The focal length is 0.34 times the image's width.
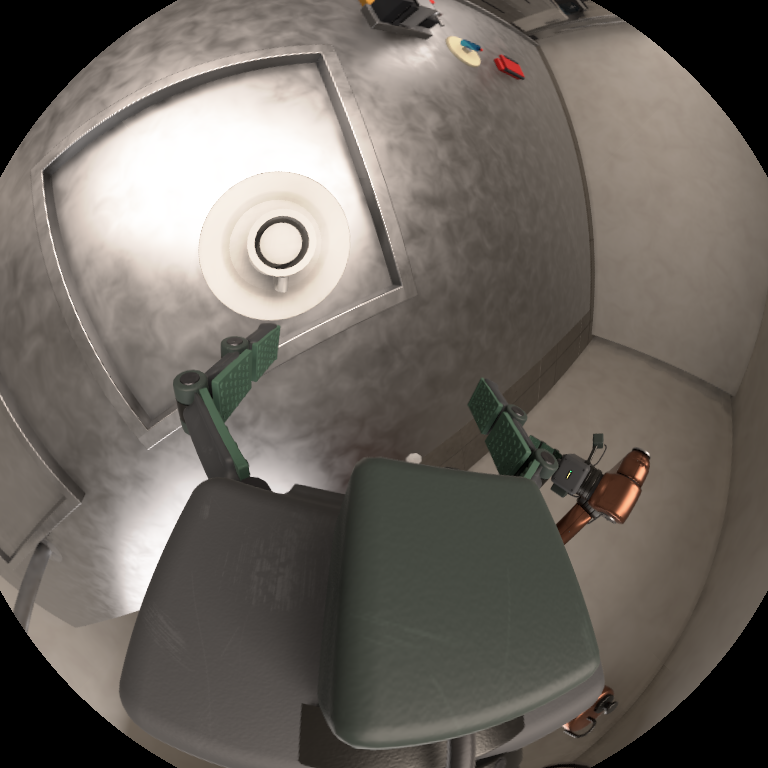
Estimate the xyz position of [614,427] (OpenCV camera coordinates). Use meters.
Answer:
(2.950, 0.557, 2.419)

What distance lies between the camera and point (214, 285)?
0.332m

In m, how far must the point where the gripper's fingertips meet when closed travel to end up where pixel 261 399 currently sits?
0.367

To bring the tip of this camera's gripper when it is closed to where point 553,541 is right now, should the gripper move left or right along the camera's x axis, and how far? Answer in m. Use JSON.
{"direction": "right", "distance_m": 0.026}

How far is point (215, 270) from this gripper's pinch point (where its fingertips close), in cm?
34.4

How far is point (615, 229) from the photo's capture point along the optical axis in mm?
2412

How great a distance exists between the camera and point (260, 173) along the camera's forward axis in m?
0.291

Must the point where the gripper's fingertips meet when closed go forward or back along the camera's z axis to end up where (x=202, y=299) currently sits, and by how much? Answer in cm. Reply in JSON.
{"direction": "forward", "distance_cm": 16.8}

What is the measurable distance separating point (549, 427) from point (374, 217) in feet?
10.975

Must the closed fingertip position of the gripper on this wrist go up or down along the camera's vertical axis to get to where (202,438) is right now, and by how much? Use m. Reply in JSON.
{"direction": "down", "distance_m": 0.030}

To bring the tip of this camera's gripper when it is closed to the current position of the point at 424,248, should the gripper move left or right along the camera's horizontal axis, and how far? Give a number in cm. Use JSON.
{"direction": "right", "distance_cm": 9.0}

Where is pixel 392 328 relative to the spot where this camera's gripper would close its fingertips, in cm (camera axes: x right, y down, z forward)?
(2.0, -10.6, 37.7)

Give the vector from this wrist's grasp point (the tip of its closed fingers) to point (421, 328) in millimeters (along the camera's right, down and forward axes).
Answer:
(88, -116, 416)

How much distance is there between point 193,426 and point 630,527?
3158 mm

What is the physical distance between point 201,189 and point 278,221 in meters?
0.162

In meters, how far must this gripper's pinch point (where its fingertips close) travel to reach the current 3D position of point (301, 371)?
0.345

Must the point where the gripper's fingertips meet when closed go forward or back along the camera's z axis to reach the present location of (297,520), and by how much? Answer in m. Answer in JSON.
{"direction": "back", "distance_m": 0.130}

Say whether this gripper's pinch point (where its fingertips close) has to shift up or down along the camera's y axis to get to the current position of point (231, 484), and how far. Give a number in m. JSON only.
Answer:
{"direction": "down", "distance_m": 0.031}

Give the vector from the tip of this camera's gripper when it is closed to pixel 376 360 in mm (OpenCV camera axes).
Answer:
(-14, -39, 386)

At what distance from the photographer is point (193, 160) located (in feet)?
0.755
